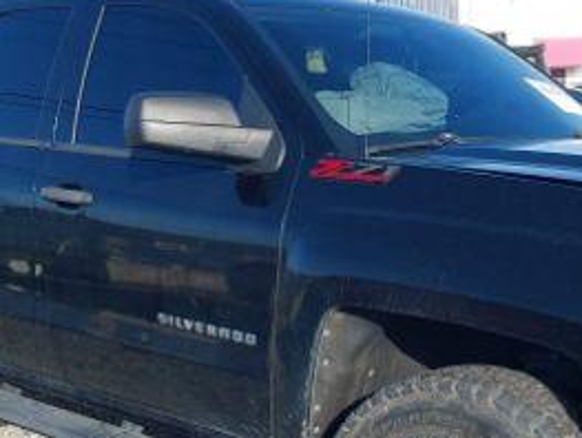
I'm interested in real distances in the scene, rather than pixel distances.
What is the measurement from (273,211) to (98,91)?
41.8 inches

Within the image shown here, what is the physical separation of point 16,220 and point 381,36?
1.41 metres

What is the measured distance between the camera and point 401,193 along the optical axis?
312cm

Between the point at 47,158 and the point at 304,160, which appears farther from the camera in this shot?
the point at 47,158

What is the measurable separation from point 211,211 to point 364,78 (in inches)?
27.0

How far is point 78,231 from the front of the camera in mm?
3954

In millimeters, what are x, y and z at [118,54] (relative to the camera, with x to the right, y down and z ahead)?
(-582, -557, 4160)

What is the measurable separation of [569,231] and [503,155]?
24.1 inches

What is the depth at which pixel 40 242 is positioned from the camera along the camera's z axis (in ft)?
13.5

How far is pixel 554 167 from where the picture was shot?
3086 millimetres

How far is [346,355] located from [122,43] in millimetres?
1462

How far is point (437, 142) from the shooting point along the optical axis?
11.8 feet

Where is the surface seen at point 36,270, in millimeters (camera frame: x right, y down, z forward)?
(-861, 180, 4137)

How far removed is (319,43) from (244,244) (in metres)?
0.79

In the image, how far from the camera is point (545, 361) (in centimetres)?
305

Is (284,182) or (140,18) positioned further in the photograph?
(140,18)

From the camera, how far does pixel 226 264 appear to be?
137 inches

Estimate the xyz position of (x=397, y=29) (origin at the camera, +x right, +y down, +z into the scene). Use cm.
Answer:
(38, -67, 424)

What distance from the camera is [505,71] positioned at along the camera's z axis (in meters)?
4.33

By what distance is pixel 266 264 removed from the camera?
3371mm

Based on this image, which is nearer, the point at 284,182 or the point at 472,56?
the point at 284,182
